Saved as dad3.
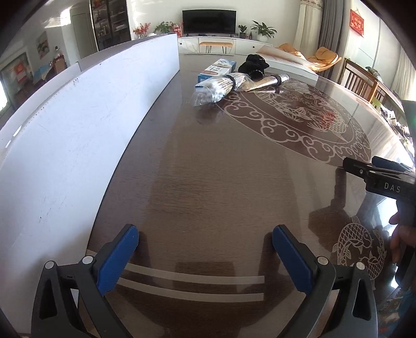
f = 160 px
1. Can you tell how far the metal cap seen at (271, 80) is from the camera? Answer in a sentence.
Looking through the camera, the metal cap seen at (271, 80) is about 24.9 cm away.
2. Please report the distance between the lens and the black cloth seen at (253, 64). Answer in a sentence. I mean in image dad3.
The camera is separated from the black cloth seen at (253, 64) by 26.0 cm.
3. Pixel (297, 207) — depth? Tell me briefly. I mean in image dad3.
The depth of pixel (297, 207) is 12.2 cm.
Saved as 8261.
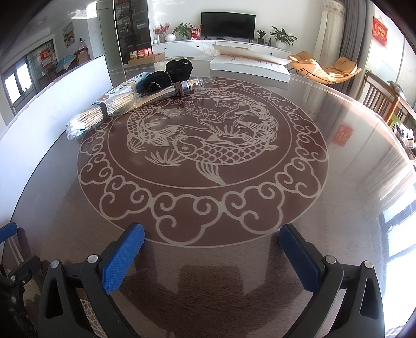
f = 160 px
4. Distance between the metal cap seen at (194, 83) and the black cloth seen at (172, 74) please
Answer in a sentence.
The actual distance between the metal cap seen at (194, 83) and the black cloth seen at (172, 74) is close to 6.8 cm.
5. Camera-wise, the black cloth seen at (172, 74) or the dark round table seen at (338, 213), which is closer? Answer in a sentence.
In the depth comparison of the black cloth seen at (172, 74) and the dark round table seen at (338, 213), the closer one is the dark round table.
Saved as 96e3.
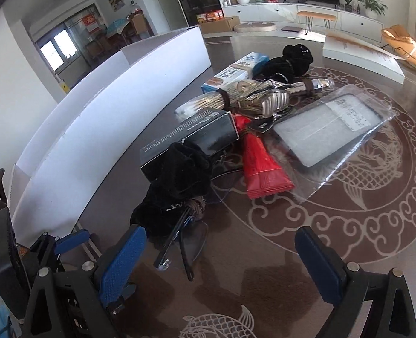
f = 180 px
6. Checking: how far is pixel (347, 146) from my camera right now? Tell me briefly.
Measured from the camera, pixel (347, 146) is 15.4 cm away.
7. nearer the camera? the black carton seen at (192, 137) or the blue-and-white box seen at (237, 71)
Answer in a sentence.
Comparing how far the black carton seen at (192, 137) and the blue-and-white box seen at (237, 71) are from the camera, the nearer is the black carton.
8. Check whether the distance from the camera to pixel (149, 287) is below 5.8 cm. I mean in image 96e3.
no
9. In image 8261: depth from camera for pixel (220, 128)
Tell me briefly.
Measured from the camera, pixel (220, 128) is 18.6 cm away.
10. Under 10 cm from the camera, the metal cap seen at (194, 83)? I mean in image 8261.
no
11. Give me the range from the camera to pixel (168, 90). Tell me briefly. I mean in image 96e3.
The distance from the camera to pixel (168, 90) is 29.1 cm.
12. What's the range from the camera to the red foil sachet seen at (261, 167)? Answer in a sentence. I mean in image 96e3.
Seen from the camera, the red foil sachet seen at (261, 167) lies at a depth of 15.5 cm.
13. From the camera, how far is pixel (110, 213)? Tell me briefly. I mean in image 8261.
In camera coordinates, pixel (110, 213) has a depth of 11.9 cm.
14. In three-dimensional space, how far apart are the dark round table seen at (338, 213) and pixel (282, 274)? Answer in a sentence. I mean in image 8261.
The distance from the dark round table seen at (338, 213) to pixel (282, 274) is 8.6 cm.
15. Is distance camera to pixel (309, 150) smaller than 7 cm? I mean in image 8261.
no
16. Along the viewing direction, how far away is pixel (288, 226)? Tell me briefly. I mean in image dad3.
The depth at pixel (288, 226) is 11.3 cm.
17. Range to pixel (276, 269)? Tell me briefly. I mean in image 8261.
The camera is separated from pixel (276, 269) by 9.4 cm.
